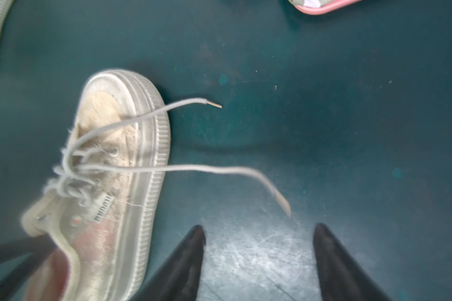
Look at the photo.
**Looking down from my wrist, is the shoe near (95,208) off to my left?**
yes

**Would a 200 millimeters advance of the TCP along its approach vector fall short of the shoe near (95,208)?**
no

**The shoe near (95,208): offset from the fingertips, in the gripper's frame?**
161 millimeters left, 60 millimeters down, 72 millimeters forward

